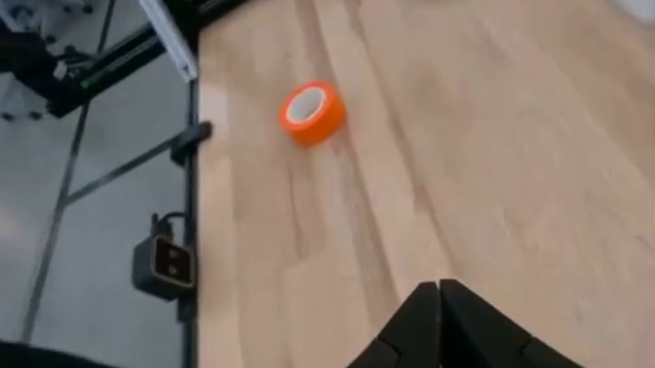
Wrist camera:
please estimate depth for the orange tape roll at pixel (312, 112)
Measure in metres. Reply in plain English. Seen from the camera, the orange tape roll at pixel (312, 112) lies at a depth of 0.442 m.
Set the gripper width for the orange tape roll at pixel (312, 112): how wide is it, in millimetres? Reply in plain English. Width-wise, the orange tape roll at pixel (312, 112) comes in at 59 mm.
